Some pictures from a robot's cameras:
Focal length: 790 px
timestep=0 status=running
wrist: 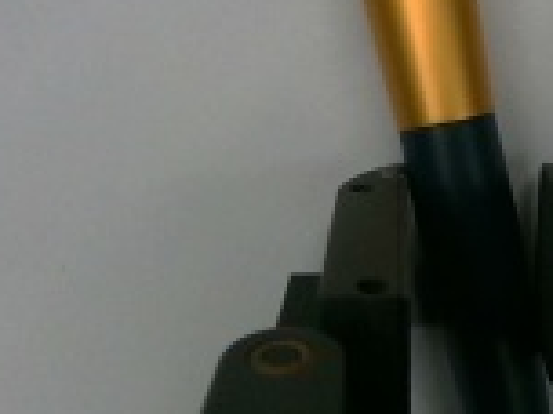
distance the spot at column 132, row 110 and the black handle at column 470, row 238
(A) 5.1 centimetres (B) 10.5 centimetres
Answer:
(A) 5.1 centimetres
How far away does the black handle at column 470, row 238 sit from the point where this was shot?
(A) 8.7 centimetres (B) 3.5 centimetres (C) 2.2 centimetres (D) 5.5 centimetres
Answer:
(A) 8.7 centimetres
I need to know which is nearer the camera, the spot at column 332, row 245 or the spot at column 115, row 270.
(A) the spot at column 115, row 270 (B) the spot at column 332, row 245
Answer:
(B) the spot at column 332, row 245
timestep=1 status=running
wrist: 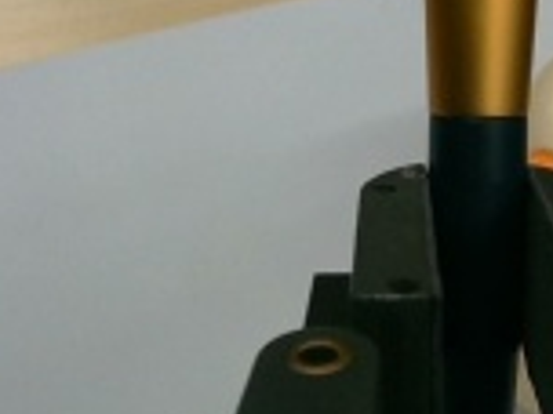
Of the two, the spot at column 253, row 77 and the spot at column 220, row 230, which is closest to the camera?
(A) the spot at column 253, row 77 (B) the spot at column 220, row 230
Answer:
(B) the spot at column 220, row 230
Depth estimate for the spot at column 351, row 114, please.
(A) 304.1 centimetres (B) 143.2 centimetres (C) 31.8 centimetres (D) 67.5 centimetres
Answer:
(C) 31.8 centimetres
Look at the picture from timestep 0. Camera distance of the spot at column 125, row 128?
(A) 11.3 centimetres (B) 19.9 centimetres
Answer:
(A) 11.3 centimetres
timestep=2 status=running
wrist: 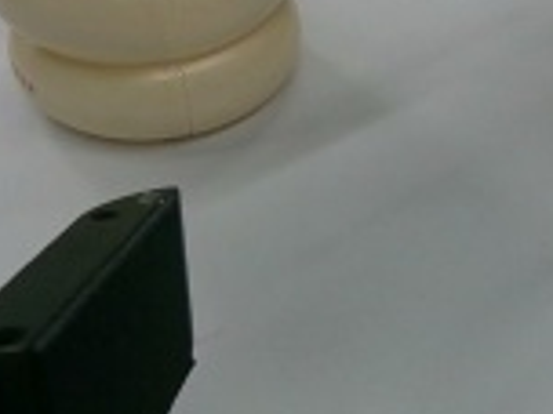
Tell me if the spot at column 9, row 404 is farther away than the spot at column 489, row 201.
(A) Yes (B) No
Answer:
(B) No
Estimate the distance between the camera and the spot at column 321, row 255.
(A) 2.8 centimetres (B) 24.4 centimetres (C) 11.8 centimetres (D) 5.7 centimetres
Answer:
(B) 24.4 centimetres
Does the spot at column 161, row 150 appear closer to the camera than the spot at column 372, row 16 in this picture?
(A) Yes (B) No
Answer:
(A) Yes
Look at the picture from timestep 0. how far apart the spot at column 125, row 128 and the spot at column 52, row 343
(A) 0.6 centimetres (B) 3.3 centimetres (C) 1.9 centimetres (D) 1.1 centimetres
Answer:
(B) 3.3 centimetres
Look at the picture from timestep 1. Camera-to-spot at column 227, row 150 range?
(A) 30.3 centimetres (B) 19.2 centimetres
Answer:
(A) 30.3 centimetres
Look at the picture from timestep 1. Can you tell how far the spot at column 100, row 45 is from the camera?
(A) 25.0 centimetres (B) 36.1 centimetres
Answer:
(B) 36.1 centimetres
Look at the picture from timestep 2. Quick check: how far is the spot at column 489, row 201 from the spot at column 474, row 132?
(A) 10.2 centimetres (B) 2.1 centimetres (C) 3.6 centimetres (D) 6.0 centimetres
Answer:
(C) 3.6 centimetres
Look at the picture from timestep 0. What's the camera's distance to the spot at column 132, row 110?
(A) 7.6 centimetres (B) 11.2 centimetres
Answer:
(B) 11.2 centimetres
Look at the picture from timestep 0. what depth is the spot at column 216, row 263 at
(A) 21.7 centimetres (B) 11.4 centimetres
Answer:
(B) 11.4 centimetres
